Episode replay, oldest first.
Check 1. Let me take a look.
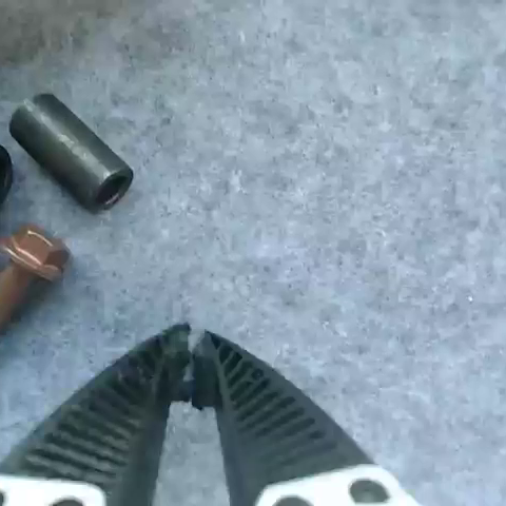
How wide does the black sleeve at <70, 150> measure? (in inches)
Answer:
0.7 inches, roughly.
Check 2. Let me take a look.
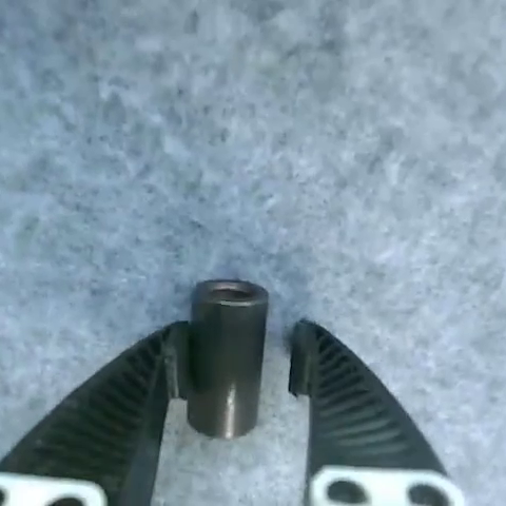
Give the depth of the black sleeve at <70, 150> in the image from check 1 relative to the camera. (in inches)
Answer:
Its depth is about 5.3 inches.
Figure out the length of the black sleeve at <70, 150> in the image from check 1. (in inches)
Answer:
Best guess, 1.5 inches.
